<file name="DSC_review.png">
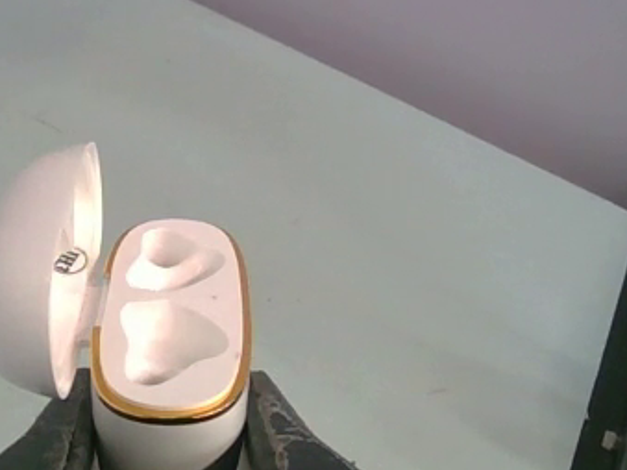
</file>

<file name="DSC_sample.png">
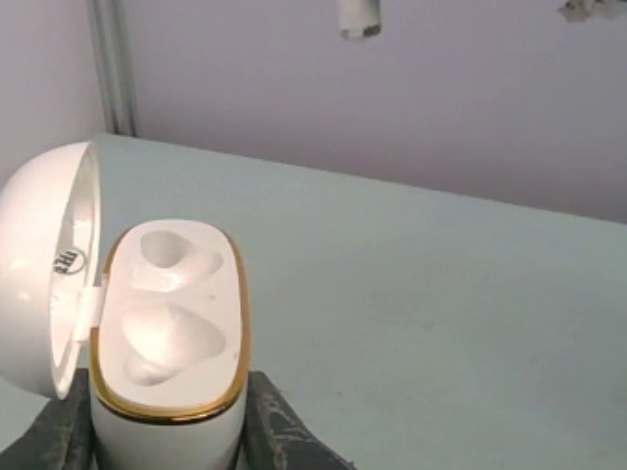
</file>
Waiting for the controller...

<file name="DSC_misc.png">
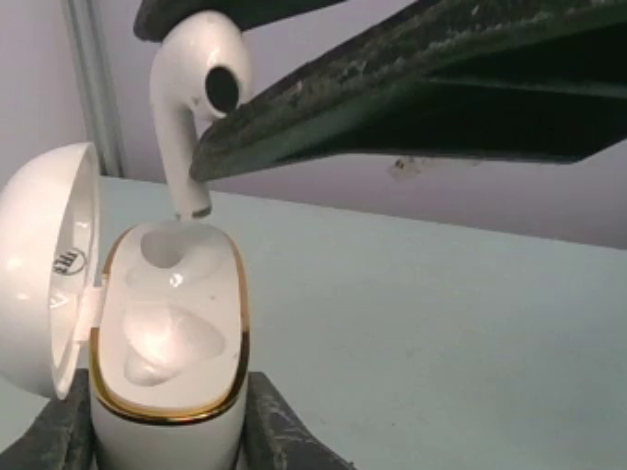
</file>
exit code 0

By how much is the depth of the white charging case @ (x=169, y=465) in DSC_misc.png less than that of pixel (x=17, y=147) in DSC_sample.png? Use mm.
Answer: 730 millimeters
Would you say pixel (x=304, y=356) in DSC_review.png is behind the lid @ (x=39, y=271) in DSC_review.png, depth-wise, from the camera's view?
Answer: yes
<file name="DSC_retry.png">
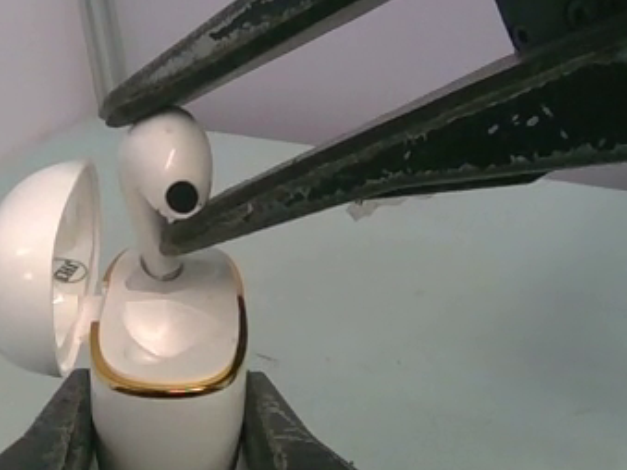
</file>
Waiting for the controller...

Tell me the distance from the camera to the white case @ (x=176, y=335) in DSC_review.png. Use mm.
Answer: roughly 114 millimeters
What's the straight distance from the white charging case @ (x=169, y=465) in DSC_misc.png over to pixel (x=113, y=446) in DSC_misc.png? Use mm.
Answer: roughly 8 millimeters
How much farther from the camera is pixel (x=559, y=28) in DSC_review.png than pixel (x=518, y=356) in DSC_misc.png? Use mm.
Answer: 99 millimeters
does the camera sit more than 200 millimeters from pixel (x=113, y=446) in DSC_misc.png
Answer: no
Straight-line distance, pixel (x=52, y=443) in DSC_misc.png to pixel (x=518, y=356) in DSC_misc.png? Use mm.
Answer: roughly 507 millimeters
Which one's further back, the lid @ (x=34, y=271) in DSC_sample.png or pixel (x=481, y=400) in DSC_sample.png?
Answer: pixel (x=481, y=400) in DSC_sample.png
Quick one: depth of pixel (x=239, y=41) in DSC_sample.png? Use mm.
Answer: roughly 848 millimeters
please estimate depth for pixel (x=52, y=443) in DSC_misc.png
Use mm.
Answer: roughly 100 millimeters
